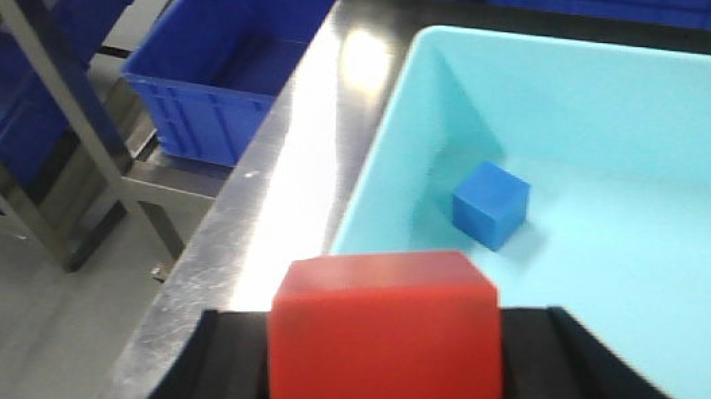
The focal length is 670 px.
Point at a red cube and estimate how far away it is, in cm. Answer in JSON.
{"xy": [389, 398], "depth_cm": 9.7}
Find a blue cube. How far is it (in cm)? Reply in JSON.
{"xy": [491, 204], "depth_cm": 39.1}
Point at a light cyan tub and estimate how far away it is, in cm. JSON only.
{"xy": [394, 127], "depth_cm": 37.1}
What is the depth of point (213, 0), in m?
1.082
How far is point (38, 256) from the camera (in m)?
1.425
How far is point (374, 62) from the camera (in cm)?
54.5
